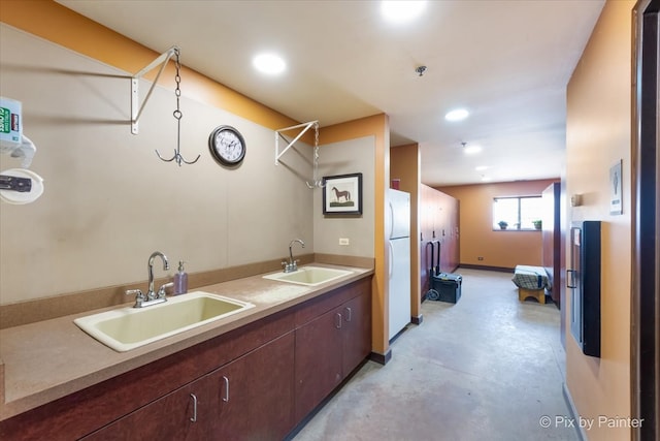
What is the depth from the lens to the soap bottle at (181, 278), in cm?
176.8
